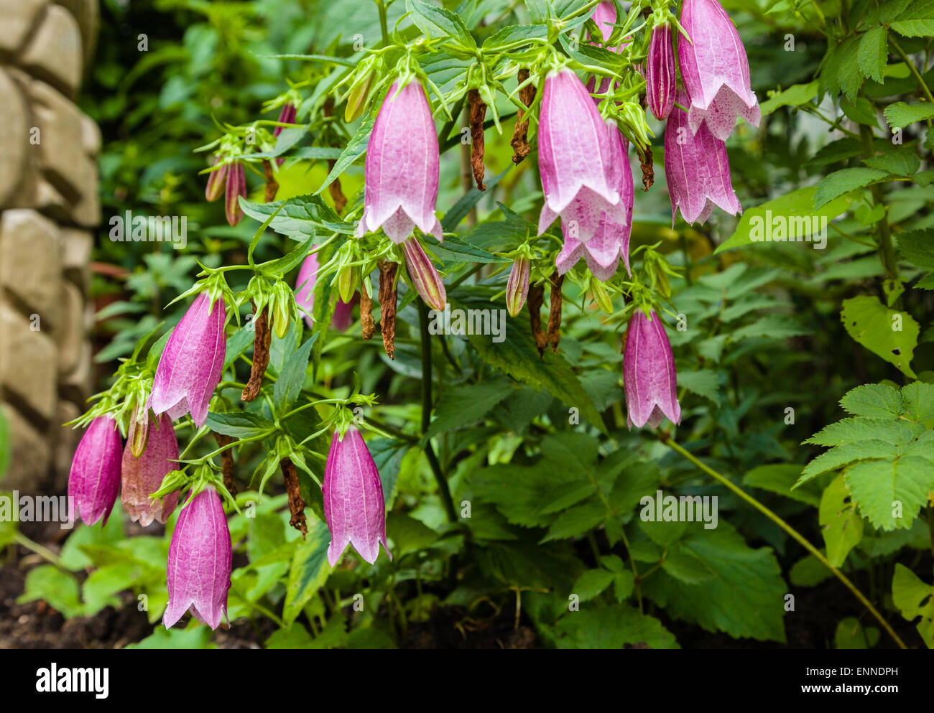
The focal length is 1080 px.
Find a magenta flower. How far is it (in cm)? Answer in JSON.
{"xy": [575, 161], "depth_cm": 31.9}
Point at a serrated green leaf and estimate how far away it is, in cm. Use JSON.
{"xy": [839, 522], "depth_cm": 40.8}
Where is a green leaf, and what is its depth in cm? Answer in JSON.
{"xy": [727, 589], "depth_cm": 44.7}
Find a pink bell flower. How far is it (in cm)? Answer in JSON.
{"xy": [401, 168], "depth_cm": 32.1}
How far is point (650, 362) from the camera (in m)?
0.388
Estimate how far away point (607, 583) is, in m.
0.421
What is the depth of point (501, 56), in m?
0.336
